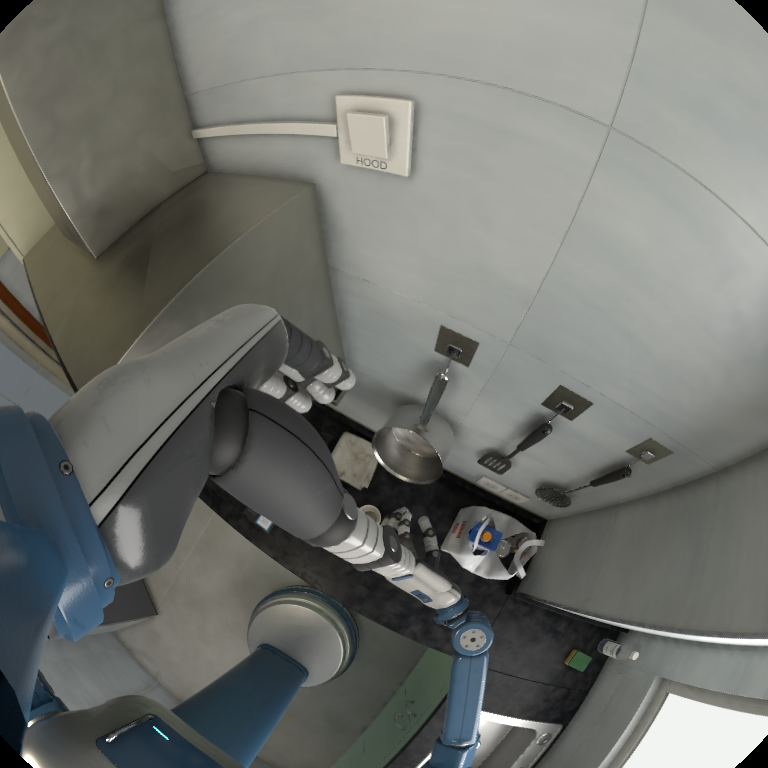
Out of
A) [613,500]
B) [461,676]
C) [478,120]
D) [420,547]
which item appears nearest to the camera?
[478,120]

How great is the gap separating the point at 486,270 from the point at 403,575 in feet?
1.037

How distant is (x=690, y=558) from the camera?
0.273 metres

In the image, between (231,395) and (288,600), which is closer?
(231,395)

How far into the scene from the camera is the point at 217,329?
0.356 ft

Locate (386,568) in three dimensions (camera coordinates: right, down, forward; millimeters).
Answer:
(1, 108, 162)

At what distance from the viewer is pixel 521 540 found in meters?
0.812

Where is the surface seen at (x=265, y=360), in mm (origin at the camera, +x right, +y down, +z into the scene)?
(-52, -10, 131)

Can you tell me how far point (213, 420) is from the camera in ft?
0.282

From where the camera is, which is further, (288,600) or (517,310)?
(288,600)

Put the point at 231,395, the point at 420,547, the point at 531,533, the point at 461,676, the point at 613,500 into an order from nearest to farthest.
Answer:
the point at 231,395
the point at 461,676
the point at 613,500
the point at 531,533
the point at 420,547

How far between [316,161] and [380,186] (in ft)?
0.304

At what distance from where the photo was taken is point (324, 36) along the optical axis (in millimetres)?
162

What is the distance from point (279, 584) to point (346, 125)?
6.623 ft

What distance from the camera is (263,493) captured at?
3.90 inches

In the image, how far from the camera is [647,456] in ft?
1.279

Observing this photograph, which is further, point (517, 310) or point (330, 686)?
point (330, 686)

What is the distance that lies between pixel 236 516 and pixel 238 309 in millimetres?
1067

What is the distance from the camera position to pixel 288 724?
3.407 ft

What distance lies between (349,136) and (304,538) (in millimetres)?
345

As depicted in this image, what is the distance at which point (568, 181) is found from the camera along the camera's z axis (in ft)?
0.649

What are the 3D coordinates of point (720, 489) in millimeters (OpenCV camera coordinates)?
(552, 173, 277)

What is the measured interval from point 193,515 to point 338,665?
1301 mm
